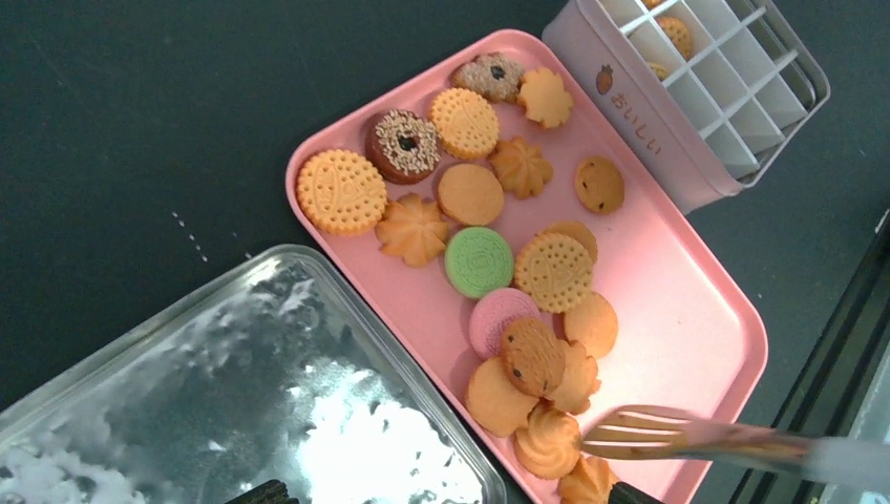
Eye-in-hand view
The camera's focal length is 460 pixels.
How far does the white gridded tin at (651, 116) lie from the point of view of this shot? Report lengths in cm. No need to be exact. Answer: Along the camera's viewing axis, the white gridded tin at (651, 116) is 31 cm out.
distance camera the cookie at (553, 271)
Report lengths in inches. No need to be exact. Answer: The distance between the lens and the cookie at (553, 271) is 11 in.
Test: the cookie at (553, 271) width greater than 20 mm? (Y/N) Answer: Y
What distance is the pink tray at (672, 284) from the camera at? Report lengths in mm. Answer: The camera sees the pink tray at (672, 284) at a depth of 326 mm.
